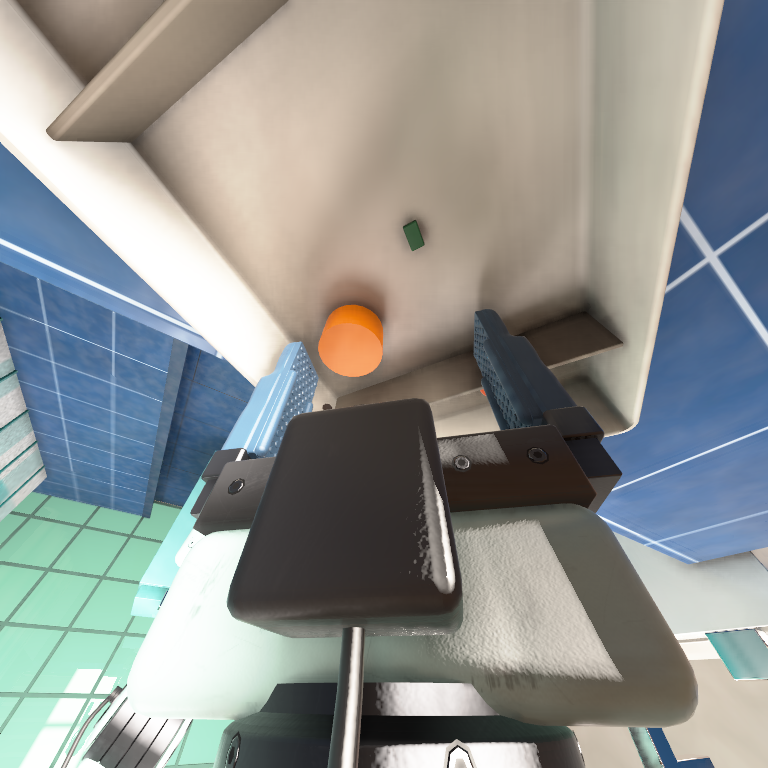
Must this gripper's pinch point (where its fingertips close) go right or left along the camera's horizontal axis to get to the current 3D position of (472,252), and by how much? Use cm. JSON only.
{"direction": "right", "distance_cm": 4.2}

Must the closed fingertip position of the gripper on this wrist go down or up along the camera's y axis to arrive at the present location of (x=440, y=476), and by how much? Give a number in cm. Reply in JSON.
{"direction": "down", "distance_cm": 3.6}

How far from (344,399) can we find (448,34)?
17.8cm

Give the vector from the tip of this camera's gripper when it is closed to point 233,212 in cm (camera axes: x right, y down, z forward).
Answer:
(-7.4, -6.0, -2.8)

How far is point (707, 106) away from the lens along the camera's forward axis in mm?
106

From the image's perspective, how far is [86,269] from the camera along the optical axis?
150 mm

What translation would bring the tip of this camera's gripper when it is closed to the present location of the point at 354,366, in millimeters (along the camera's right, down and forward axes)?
(-20, 11, 2)

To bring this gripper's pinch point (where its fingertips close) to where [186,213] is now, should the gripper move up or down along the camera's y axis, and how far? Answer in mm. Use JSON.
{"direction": "up", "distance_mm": 60}

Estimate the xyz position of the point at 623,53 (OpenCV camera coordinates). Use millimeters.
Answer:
(74, -102, 84)

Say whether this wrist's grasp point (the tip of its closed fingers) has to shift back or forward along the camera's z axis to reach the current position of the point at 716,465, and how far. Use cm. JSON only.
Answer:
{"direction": "forward", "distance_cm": 10.8}

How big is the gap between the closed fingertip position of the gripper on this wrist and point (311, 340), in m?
0.05

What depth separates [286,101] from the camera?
10.5cm

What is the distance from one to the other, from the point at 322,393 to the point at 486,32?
7.07 inches

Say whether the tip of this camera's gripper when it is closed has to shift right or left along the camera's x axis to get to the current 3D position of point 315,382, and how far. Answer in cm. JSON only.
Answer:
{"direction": "left", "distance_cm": 4.4}

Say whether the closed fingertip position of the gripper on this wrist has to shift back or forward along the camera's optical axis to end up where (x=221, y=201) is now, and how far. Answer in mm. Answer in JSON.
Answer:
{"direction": "back", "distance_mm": 31}

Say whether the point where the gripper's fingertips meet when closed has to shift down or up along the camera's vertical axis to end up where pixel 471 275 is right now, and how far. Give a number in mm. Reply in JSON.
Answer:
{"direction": "up", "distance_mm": 37}

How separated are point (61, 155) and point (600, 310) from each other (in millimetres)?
231

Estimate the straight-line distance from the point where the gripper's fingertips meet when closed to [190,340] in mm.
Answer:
133

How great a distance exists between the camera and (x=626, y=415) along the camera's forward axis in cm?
15.5

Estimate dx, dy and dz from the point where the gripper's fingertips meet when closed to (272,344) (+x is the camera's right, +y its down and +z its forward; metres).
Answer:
(-0.068, -0.002, 0.001)
